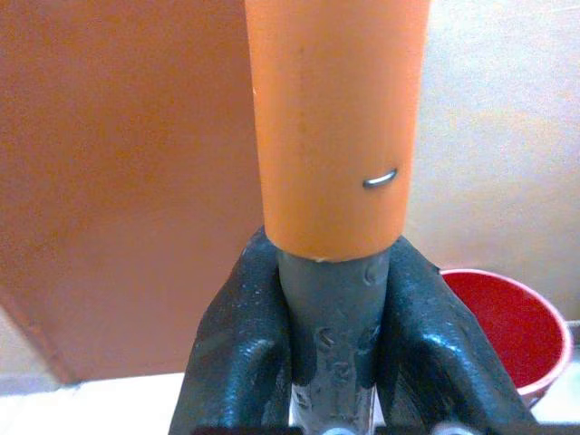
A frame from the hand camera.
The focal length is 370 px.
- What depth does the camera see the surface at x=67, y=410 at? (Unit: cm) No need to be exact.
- ~89 centimetres
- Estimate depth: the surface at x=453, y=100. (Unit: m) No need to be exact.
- ~0.56 metres
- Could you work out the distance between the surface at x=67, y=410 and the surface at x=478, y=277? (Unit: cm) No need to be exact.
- ~100 centimetres
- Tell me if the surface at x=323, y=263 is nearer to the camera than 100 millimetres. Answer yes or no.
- yes
